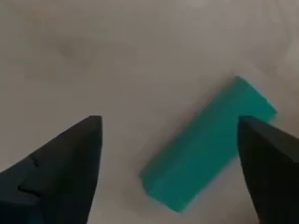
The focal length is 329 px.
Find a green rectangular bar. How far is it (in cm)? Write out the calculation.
Pixel: (207, 143)
Opposite edges: (153, 198), (259, 92)
Apparent span = sqrt((259 - 153)**2 + (198 - 92)**2) = 150 px
Real span ~ 7.6 cm
Depth = focal length * real span / apparent span = 329 * 7.6 / 150 = 16.7 cm
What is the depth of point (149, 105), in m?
0.161
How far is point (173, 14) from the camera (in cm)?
14.8
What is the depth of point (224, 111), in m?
0.163
